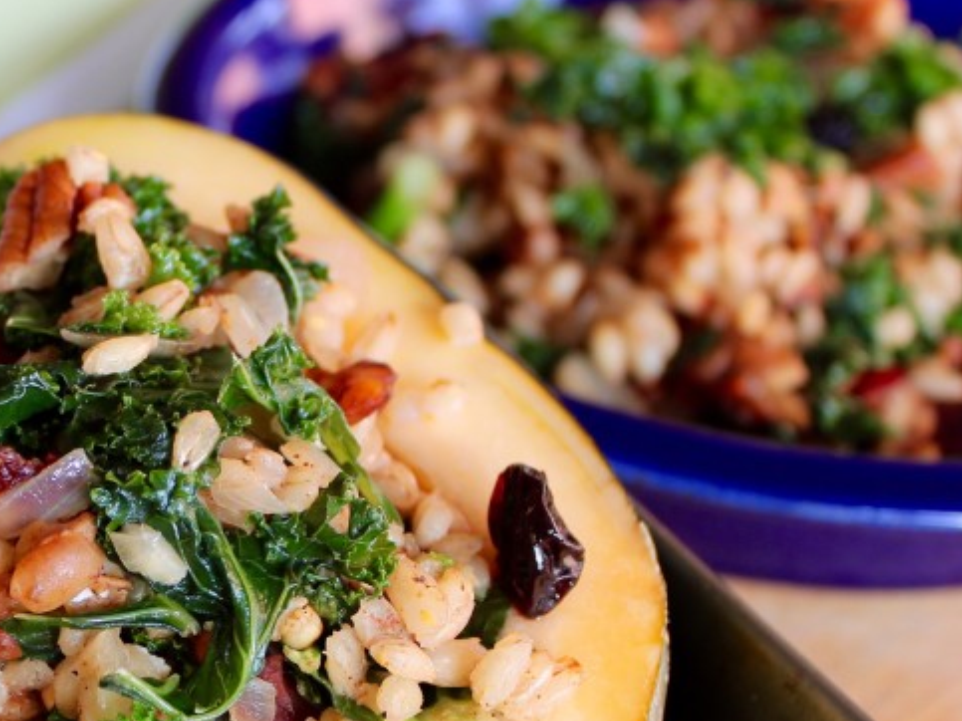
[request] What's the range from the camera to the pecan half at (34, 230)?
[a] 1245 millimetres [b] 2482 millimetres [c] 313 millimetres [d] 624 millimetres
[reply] [c]
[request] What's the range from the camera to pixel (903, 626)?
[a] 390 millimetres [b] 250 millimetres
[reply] [a]
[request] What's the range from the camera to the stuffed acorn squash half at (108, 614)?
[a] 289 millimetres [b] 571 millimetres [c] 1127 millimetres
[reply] [a]
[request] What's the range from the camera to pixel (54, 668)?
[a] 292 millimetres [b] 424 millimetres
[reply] [a]
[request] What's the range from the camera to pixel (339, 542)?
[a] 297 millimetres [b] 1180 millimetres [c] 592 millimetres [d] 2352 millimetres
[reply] [a]
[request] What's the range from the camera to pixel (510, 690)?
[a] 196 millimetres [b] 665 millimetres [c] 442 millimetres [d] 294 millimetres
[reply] [d]
